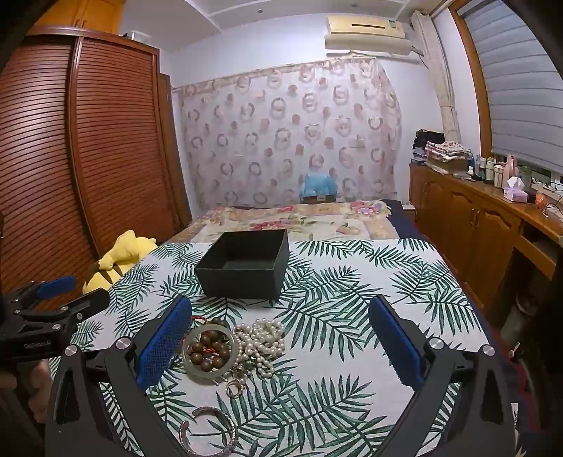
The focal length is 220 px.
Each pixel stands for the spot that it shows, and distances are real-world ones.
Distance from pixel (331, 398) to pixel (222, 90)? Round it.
roughly 2.5 m
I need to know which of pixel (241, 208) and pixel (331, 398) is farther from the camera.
pixel (241, 208)
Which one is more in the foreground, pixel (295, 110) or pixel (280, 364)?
pixel (280, 364)
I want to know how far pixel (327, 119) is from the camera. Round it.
roughly 1.9 m
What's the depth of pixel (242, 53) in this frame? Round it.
roughly 1.7 m
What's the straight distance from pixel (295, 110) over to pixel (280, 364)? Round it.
roughly 2.2 m
